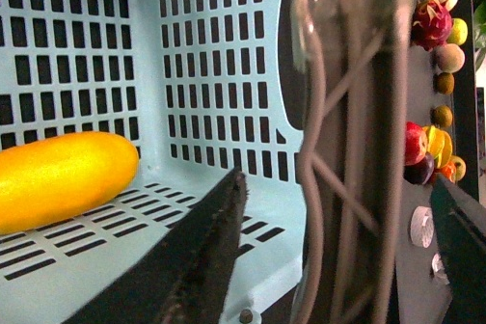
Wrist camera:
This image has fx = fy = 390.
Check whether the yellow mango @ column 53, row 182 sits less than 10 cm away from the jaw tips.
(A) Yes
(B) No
(B)
